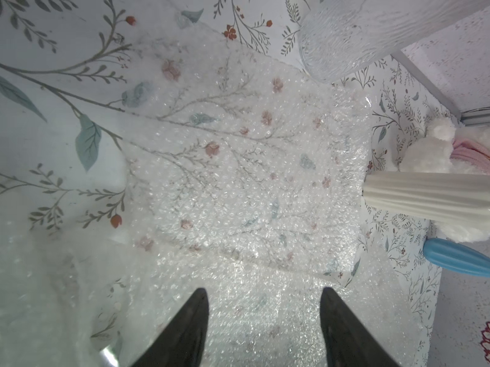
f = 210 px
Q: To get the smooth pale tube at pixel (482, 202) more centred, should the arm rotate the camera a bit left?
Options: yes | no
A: no
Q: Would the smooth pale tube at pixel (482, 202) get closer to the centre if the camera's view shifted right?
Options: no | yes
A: yes
